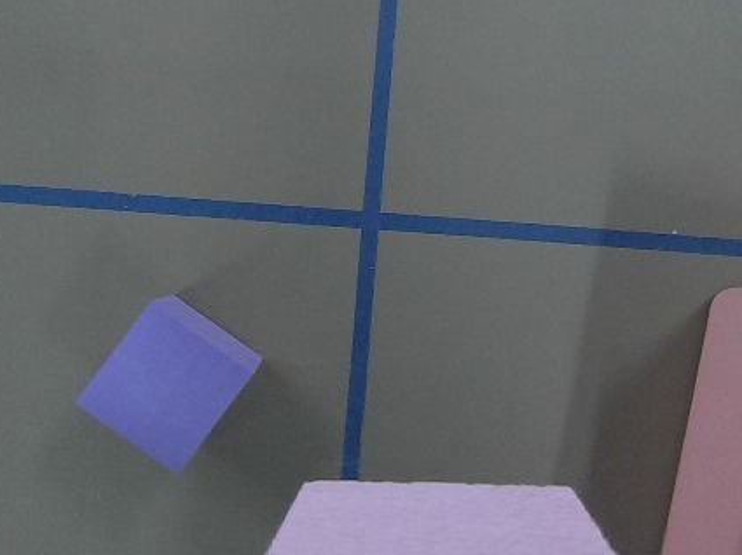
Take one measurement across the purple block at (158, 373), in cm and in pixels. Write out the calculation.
Real span ≈ 5.9 cm
Edge pixels: (119, 344), (219, 418)
Apparent span = √((219 − 119)² + (418 − 344)²) = 124 px
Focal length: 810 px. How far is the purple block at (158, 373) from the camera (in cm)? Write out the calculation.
Distance from the camera = focal length × real span / apparent span = 810 × 5.9 / 124 = 38.5 cm
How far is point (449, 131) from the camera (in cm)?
46.2
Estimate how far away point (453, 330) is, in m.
0.46
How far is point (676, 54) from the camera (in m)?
0.47
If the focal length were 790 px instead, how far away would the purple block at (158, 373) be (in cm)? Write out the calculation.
Distance from the camera = focal length × real span / apparent span = 790 × 5.9 / 124 = 37.6 cm
